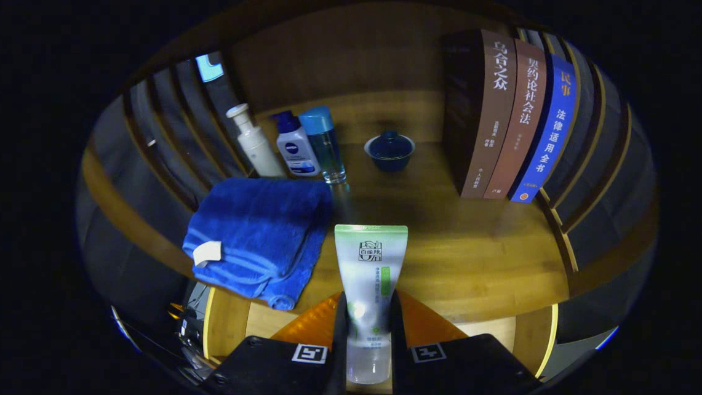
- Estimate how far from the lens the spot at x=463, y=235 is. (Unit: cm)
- Approximately 20.5 centimeters.
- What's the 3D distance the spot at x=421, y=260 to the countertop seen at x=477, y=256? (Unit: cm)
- Somewhere around 6.6 centimeters.
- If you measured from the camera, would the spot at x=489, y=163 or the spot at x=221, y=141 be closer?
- That's the spot at x=489, y=163.
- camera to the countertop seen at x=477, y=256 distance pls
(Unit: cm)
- 18.2 centimeters from the camera.
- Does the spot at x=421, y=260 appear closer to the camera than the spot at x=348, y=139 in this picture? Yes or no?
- yes
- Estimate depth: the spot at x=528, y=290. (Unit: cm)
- Close to 12.9 centimeters.
